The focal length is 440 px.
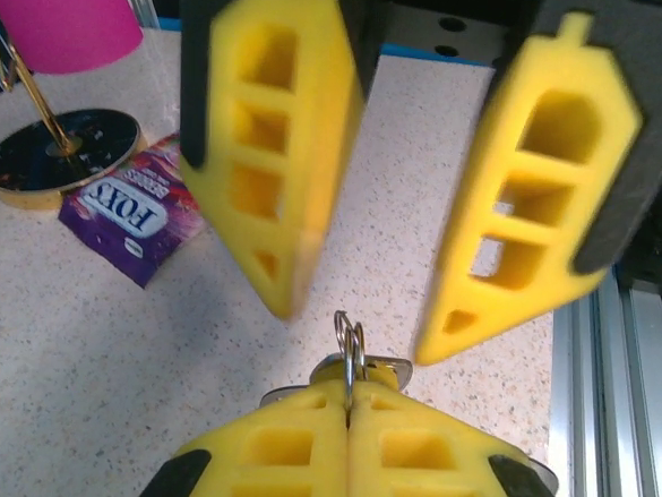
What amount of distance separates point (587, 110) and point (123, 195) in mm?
391

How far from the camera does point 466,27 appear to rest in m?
0.101

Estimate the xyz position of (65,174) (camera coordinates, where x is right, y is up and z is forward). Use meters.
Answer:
(-0.258, 0.071, 0.430)

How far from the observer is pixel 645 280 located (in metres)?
0.321

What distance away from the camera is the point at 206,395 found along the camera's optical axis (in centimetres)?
29.0

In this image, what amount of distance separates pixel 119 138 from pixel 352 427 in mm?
479

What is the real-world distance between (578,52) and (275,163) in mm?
50

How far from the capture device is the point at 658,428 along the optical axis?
0.847ft

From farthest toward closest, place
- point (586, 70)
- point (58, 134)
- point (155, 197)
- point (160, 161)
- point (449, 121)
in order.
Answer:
point (449, 121), point (58, 134), point (160, 161), point (155, 197), point (586, 70)

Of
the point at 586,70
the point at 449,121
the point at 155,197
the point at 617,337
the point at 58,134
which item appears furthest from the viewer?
the point at 449,121

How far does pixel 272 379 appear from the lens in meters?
0.295

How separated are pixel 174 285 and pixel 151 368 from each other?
0.236ft

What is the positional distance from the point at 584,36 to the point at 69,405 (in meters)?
0.336

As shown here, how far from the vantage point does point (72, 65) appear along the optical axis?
0.301m

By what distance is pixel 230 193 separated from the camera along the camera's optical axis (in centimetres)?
8.3

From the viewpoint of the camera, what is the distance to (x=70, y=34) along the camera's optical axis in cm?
28.9

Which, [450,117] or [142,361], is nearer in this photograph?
[142,361]

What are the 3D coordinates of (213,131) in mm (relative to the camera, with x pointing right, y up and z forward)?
(-21, 21, 78)

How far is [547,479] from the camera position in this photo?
9.49 inches

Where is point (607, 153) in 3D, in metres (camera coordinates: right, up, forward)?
(0.042, 0.014, 0.065)

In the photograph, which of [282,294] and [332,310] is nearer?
[282,294]

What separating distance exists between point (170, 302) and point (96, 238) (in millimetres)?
102

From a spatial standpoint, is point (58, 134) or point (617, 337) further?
point (58, 134)
